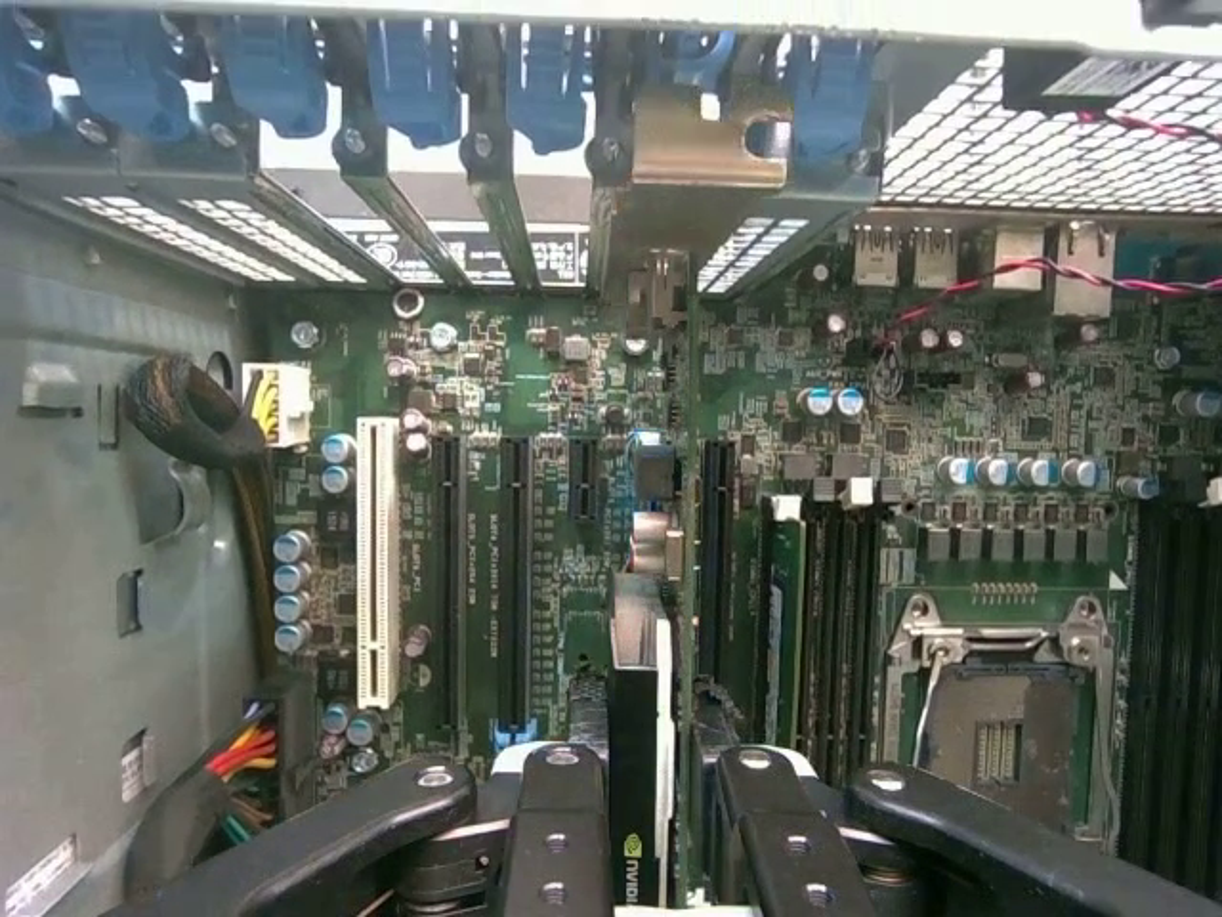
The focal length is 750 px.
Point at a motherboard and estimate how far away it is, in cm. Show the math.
Location: (902, 476)
Edges: (274, 499), (1134, 554)
Size in pixels = sqrt((1134 - 274)^2 + (554 - 499)^2) = 862 px
Physical size: about 27.5 cm
Distance from the camera = focal length * physical size / size in pixels = 750 * 27.5 / 862 = 23.9 cm
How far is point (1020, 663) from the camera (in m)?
0.240
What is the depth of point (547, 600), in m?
0.235
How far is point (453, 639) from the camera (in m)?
0.230
